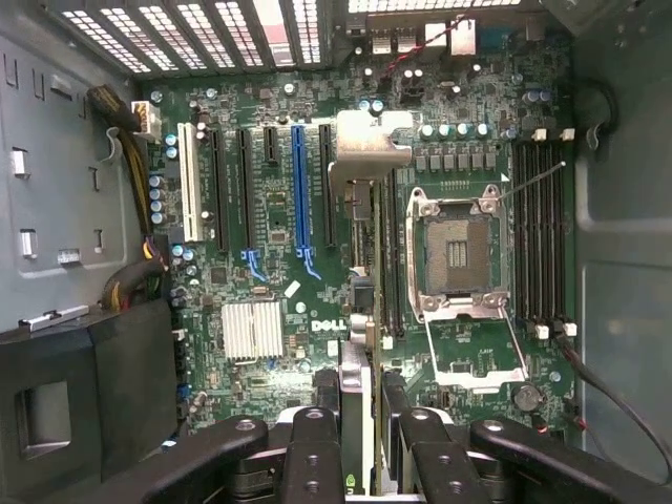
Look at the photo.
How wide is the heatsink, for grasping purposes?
4.5 cm
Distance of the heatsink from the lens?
31.5 cm
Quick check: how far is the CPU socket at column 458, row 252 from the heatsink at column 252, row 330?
16.8 cm
